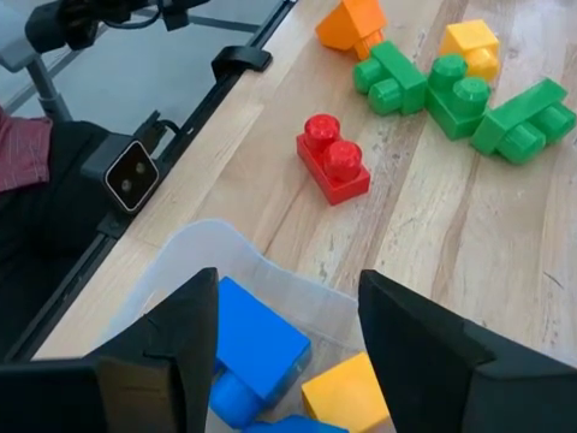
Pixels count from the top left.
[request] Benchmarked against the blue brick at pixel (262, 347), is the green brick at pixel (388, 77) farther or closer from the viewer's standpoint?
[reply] farther
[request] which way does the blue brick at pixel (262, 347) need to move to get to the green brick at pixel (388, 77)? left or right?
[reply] right
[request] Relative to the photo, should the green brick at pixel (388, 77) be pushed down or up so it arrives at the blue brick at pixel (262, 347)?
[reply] down
